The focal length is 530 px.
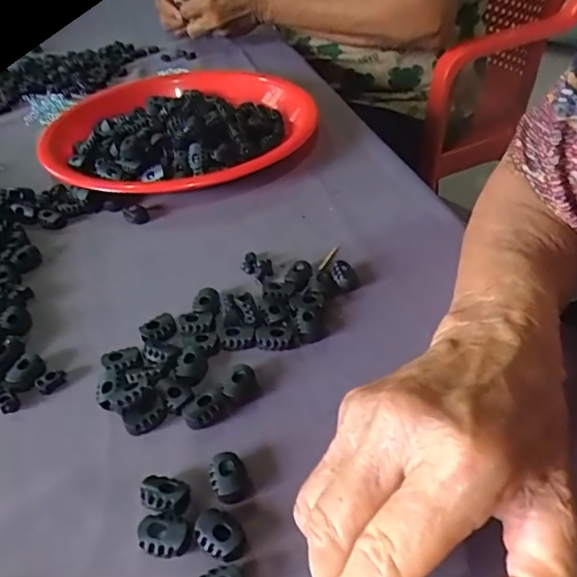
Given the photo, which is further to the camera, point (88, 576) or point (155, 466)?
point (155, 466)

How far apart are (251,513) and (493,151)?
0.81 m

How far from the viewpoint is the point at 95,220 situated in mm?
425

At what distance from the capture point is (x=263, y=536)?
230mm

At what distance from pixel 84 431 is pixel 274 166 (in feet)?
0.86

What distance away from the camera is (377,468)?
0.553ft

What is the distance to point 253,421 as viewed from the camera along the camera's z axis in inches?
10.82

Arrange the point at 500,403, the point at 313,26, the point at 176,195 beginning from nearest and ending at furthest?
the point at 500,403
the point at 176,195
the point at 313,26

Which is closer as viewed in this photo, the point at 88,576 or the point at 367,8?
the point at 88,576

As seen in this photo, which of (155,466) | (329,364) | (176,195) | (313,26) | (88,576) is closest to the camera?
(88,576)

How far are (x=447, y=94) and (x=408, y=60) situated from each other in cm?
7.2

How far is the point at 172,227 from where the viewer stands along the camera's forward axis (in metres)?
0.41

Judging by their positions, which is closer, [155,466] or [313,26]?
[155,466]

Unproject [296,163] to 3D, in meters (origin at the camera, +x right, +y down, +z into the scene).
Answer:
(0.007, -0.110, 0.467)

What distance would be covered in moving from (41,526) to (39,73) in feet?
1.93

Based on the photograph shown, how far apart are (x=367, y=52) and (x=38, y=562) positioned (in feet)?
2.28

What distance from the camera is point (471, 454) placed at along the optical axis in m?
0.15

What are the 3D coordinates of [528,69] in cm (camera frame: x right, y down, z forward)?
(40.8, -37.2, 89.9)

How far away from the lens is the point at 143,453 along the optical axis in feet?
0.87

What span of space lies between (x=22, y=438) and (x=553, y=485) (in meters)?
0.25

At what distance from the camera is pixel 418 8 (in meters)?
0.63

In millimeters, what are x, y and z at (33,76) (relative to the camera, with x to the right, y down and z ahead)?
(-309, -257, 641)

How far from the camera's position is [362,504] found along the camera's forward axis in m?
0.17
